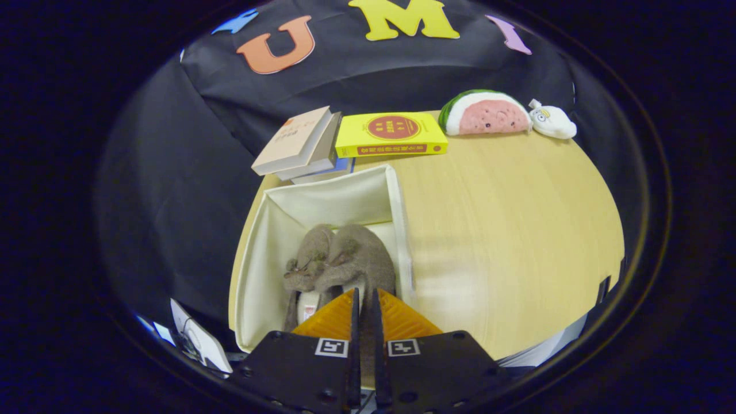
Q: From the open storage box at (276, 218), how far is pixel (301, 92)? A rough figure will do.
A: It comes to 637 mm.
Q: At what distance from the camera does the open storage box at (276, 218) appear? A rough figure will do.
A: Somewhere near 257 mm.
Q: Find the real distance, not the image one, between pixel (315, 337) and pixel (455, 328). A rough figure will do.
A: It's about 242 mm.
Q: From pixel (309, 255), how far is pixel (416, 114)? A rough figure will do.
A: Approximately 498 mm.
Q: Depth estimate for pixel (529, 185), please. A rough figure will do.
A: I'd say 306 mm.
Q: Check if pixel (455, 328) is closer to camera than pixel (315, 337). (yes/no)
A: No
